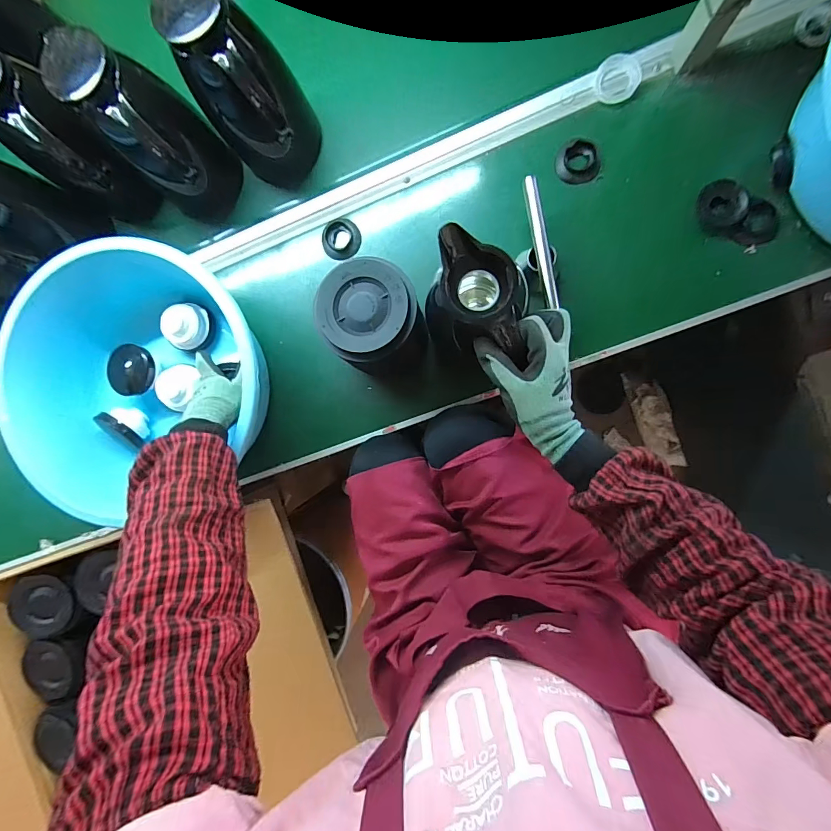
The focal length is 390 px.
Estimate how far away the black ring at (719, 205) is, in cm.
52.3
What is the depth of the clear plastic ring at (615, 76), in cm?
54.0
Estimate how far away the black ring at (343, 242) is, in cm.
60.2
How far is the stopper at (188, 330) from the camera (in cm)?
61.0
